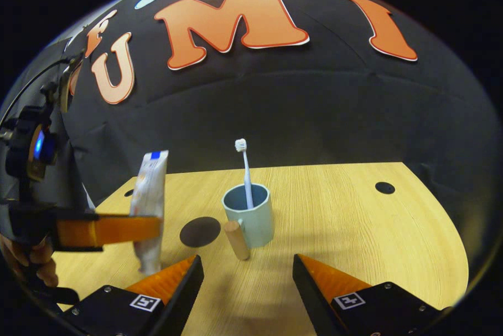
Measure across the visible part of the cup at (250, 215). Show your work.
Real size ≈ 6.4 cm
Opposite edges: (228, 218), (271, 213)
Size in the image = √((271 − 228)² + (218 − 213)²) = 43 px
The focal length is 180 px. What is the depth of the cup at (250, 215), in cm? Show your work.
Distance = focal length × real size ÷ size in the image = 180 × 6.4 ÷ 43 = 26.8 cm
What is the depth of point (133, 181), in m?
0.703
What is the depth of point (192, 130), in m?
0.496
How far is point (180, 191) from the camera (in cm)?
53.1
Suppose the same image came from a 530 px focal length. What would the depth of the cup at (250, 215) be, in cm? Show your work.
Distance = focal length × real size ÷ size in the image = 530 × 6.4 ÷ 43 = 78.9 cm
